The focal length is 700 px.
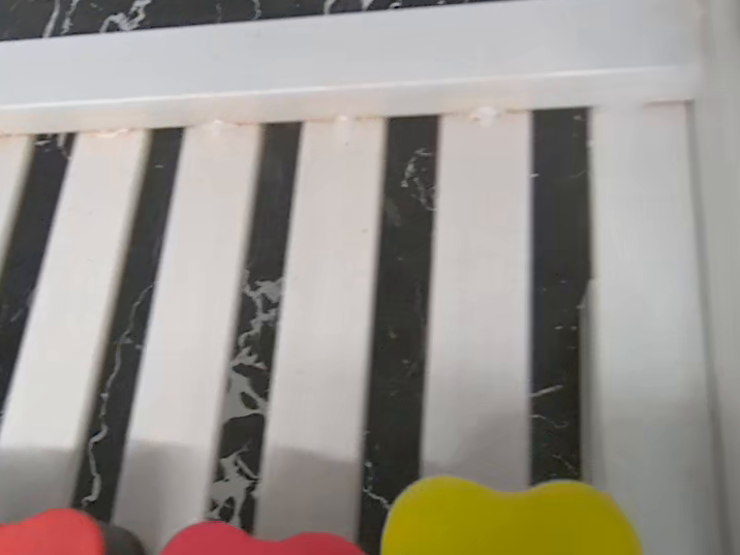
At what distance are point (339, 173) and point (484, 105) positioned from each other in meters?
0.04

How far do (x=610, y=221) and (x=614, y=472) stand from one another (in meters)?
0.05

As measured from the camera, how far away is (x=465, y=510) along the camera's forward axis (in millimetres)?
110

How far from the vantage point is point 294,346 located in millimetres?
144

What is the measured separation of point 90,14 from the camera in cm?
39.8

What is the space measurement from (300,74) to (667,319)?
0.09 m

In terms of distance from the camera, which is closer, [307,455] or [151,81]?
[307,455]

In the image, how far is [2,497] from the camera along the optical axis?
14.0 cm

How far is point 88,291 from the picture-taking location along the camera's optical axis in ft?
0.52

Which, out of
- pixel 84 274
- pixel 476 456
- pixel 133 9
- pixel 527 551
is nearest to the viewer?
pixel 527 551

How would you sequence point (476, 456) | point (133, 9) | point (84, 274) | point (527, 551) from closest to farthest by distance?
1. point (527, 551)
2. point (476, 456)
3. point (84, 274)
4. point (133, 9)

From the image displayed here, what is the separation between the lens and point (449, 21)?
0.17 meters

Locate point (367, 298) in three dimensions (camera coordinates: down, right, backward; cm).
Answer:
(0.5, -0.1, -14.8)

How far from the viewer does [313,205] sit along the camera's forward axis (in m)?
0.16

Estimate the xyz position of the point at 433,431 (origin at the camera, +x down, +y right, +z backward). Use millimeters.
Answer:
(28, 12, -131)

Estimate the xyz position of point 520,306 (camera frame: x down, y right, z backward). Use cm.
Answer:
(0.6, 2.9, -14.2)

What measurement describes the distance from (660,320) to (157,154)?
0.415 ft

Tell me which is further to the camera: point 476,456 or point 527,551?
point 476,456

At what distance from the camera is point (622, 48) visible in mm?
158

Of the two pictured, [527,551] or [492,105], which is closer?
[527,551]

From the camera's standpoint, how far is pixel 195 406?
5.57 inches

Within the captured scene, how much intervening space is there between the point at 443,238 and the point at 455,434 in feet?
0.13

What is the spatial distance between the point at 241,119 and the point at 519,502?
107mm
